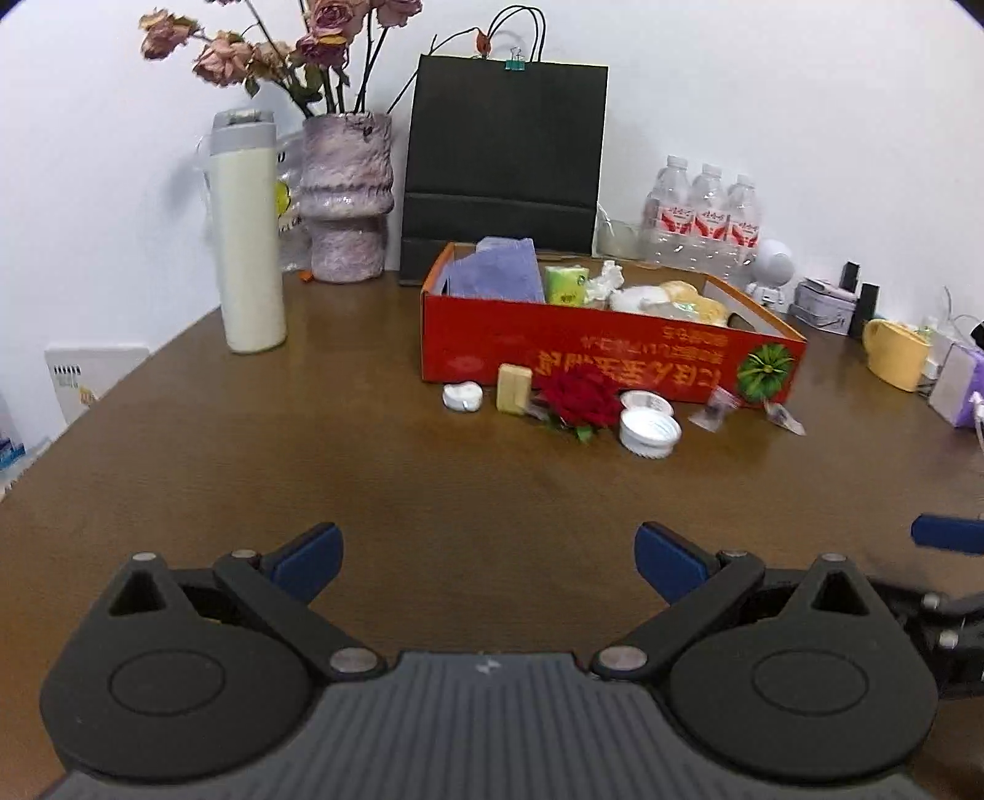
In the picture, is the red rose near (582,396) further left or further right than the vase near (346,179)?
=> right
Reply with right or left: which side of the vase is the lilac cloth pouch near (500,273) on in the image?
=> right
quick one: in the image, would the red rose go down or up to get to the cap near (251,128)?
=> up
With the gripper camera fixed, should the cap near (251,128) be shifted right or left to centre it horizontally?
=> right
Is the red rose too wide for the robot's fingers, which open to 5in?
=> no
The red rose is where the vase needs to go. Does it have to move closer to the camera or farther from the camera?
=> closer
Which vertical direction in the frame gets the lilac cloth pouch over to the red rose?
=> down
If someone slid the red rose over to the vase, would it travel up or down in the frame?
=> up
